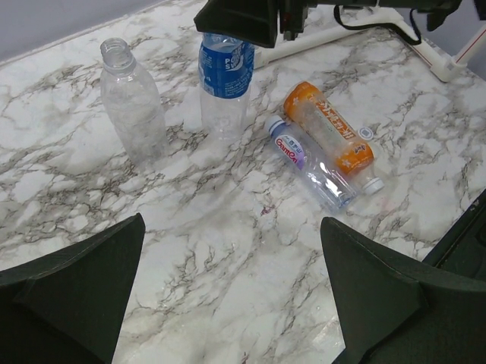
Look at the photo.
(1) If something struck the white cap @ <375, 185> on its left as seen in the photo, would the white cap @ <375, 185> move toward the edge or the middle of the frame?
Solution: The edge.
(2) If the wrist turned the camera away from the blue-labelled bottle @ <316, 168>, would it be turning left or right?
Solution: Left.
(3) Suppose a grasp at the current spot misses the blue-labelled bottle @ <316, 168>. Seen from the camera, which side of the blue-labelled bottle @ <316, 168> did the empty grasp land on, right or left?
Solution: Left.
